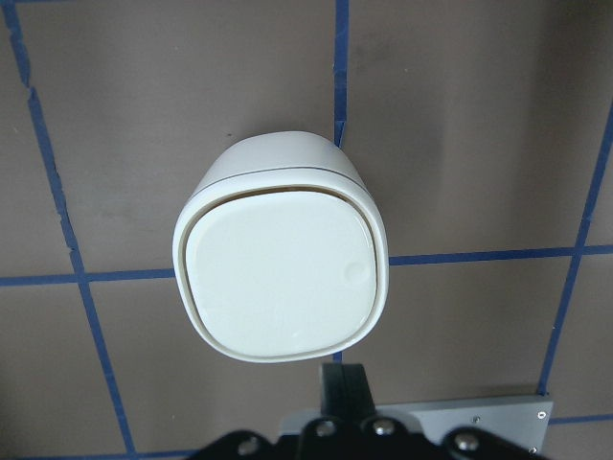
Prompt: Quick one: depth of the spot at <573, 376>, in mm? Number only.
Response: 509

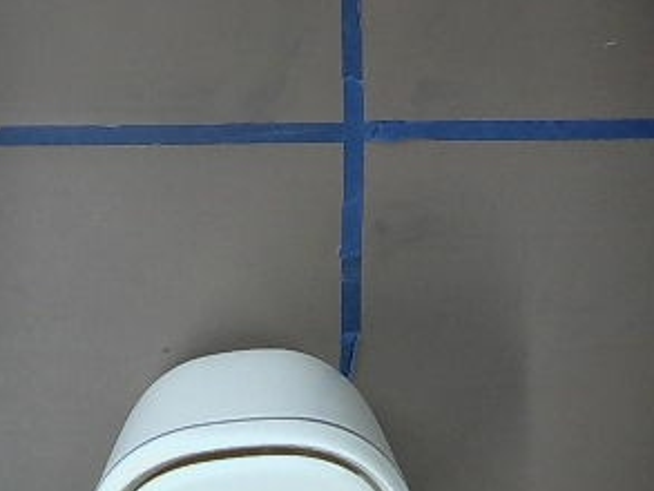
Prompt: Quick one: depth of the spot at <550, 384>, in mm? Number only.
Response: 538

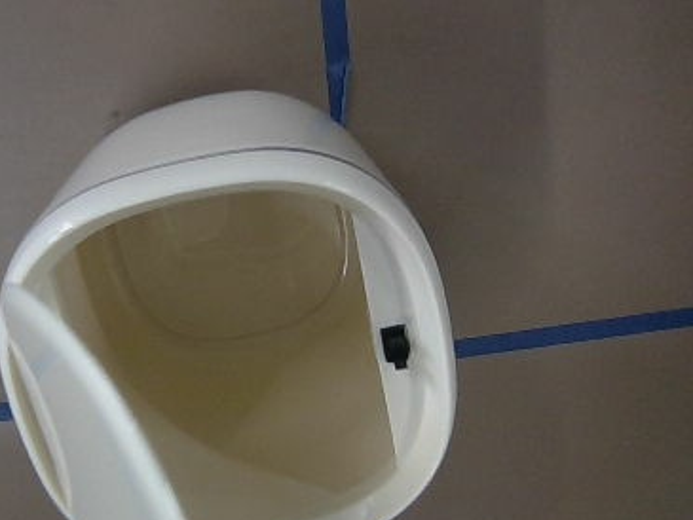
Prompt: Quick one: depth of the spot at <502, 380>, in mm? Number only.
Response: 422

